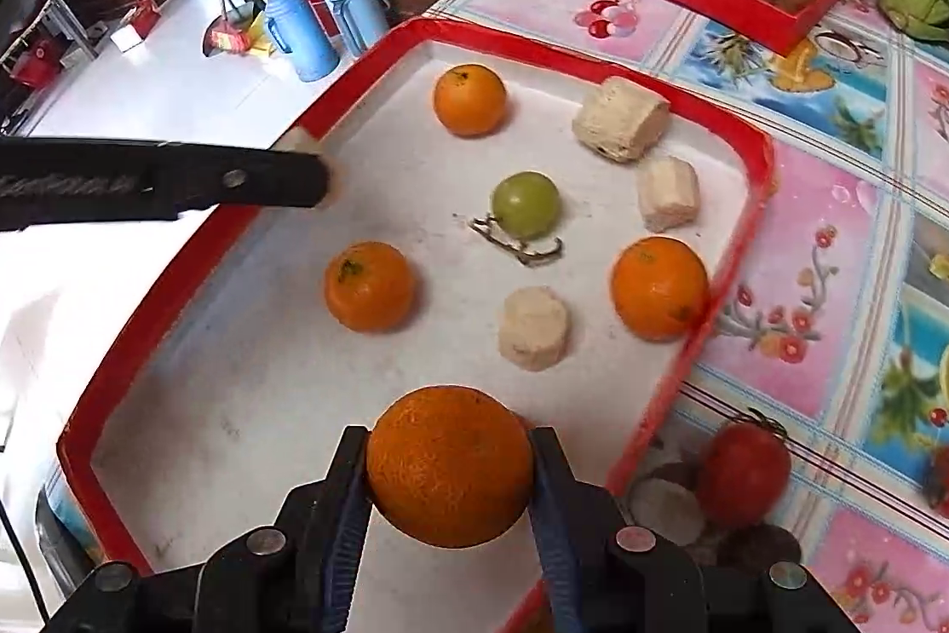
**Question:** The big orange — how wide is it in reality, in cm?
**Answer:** 3.4

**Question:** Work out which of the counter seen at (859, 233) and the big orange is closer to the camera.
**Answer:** big orange

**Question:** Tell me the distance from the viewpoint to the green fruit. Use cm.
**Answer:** 20.0

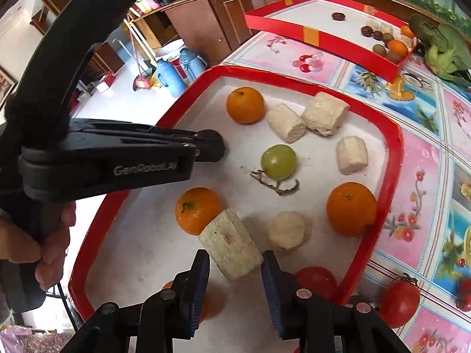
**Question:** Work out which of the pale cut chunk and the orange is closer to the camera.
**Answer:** pale cut chunk

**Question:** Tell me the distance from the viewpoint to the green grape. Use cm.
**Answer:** 14.0

